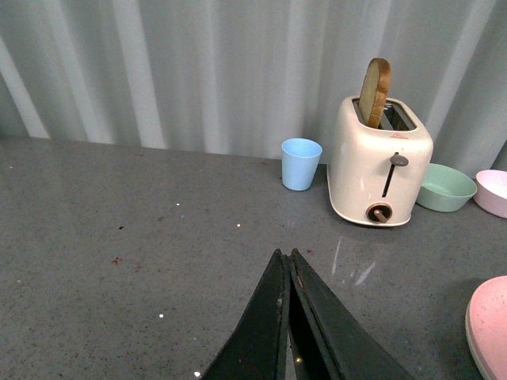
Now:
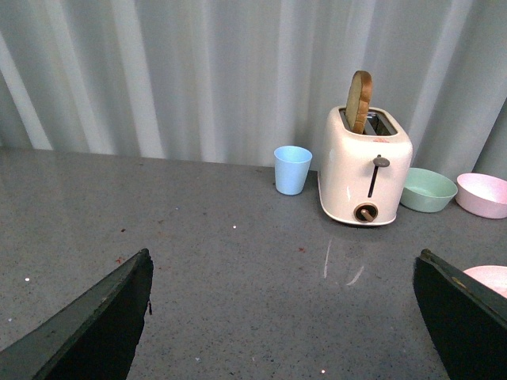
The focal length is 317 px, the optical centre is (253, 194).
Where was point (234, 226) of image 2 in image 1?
[238, 225]
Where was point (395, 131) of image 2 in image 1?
[414, 126]
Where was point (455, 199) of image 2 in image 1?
[473, 197]
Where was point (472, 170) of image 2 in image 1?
[491, 166]
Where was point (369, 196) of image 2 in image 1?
[383, 196]
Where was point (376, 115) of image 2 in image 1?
[392, 106]
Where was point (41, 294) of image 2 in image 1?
[33, 298]
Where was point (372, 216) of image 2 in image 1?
[386, 217]
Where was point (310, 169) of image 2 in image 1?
[320, 162]
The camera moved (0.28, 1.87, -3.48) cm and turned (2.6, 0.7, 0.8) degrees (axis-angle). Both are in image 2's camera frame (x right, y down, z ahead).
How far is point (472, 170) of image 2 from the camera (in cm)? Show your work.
Match in image 1: (491, 166)
Lens distortion: small
With the camera's turn undone = (491, 166) rotated by (-2.6, -0.7, -0.8) degrees = (484, 177)
Parallax in x = 484 - 472 = 12 px
Pixels from centre = 484 - 253 = 231 px
Depth = (focal length * move right - pixels from centre * move ahead) / parallax = (317 * 0.28 - 231 * (-3.48)) / 12 = (88.76 - (-803.88)) / 12 = 892.64 / 12 = 74.4 cm
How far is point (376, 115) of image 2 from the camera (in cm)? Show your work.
Match in image 1: (392, 106)
Lens distortion: small
With the camera's turn undone = (392, 106) rotated by (-2.6, -0.7, -0.8) degrees = (385, 120)
Parallax in x = 385 - 376 = 9 px, too small to triangulate
Depth ≈ 66.0 cm
